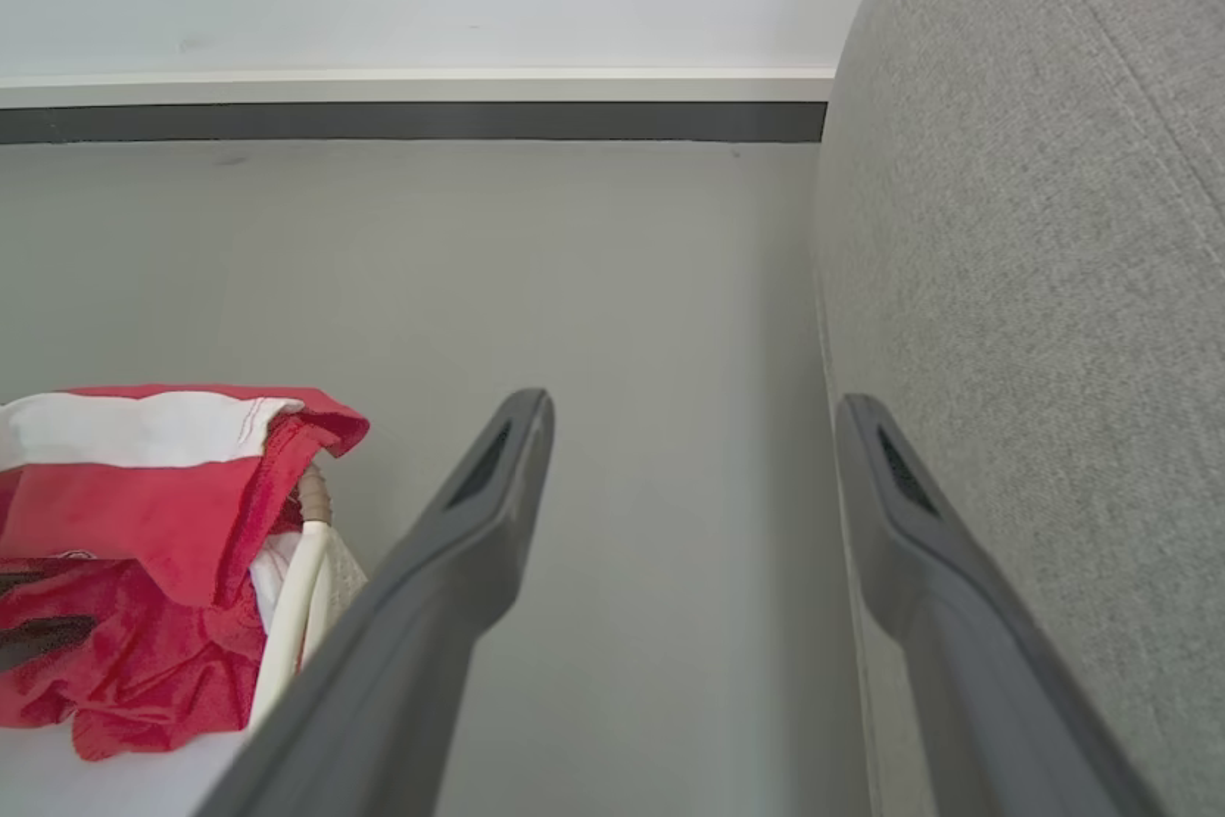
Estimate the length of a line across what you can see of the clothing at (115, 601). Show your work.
Physical size ≈ 16.1 cm
Edges: (115, 389), (115, 752)
Apparent size = 752 - 389 = 363 px
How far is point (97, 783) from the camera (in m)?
0.307
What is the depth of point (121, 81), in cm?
61.3
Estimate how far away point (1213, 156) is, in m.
0.146
